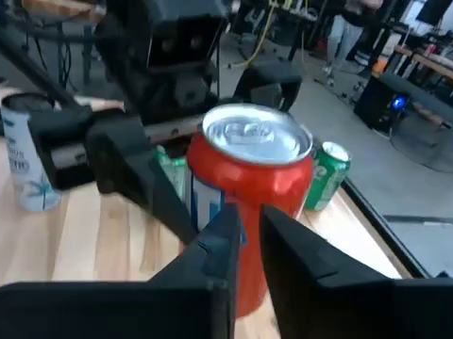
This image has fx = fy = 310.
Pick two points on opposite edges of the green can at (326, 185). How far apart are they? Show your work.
Real span ≈ 12.2 cm
Opposite edges: (323, 208), (334, 143)
Span in the image = √((334 − 323)² + (208 − 143)²) = 66 px
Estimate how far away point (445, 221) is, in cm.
222.7
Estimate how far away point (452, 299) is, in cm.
3.5
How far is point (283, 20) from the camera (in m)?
4.43
